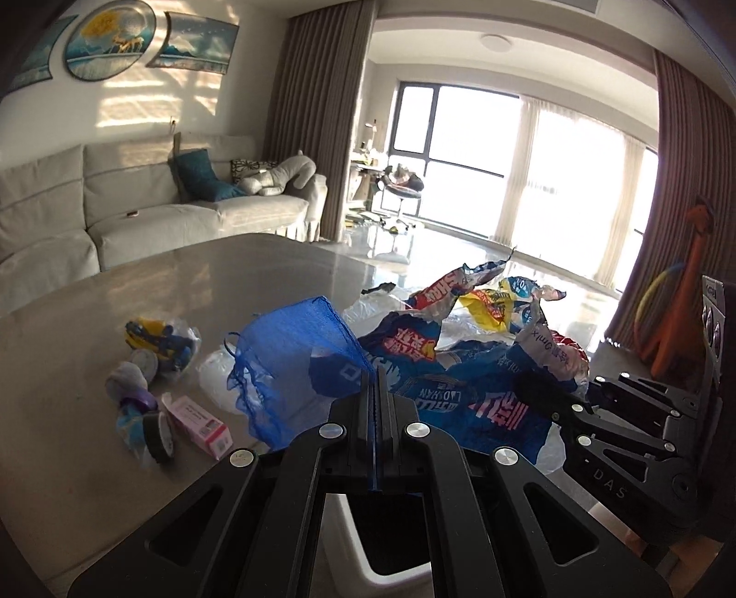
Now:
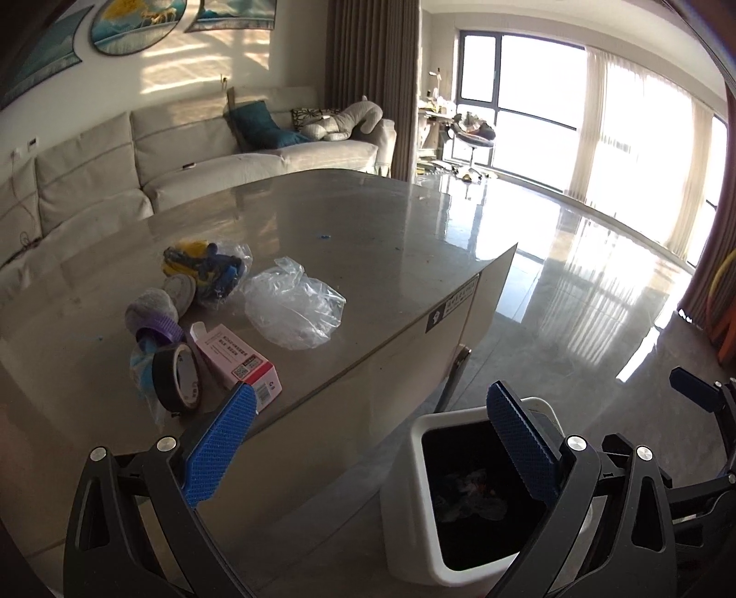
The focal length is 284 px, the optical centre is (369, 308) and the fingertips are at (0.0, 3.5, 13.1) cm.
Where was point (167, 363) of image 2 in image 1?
[154, 425]
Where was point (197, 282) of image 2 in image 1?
[158, 357]
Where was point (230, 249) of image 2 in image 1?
[184, 331]
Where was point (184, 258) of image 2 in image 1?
[145, 334]
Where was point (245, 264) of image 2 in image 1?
[196, 345]
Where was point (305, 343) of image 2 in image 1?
[247, 410]
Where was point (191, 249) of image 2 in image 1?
[150, 326]
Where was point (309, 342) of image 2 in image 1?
[251, 410]
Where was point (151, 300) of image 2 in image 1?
[128, 373]
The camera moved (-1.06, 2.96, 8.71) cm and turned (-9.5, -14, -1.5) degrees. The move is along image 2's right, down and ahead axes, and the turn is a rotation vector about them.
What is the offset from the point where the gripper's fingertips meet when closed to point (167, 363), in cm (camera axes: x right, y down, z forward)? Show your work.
In image 1: (154, 425)
Lens distortion: too large to triangulate
Estimated depth ≈ 14.5 cm
Right of the camera ≈ -12.9 cm
Down from the camera ≈ 3.5 cm
Offset = (right, down, depth) − fingertips = (-12.9, 3.5, 14.5) − (0.0, 3.5, 13.1) = (-12.9, 0.0, 1.4) cm
Between the fingers? no
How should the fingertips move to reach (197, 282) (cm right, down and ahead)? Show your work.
In image 1: (158, 357)
Lens distortion: too large to triangulate
Estimated depth ≈ 25.5 cm
Right of the camera ≈ -17.8 cm
Down from the camera ≈ -2.7 cm
Offset = (right, down, depth) − fingertips = (-17.8, -2.7, 25.5) − (0.0, 3.5, 13.1) = (-17.8, -6.2, 12.4) cm
Between the fingers? no
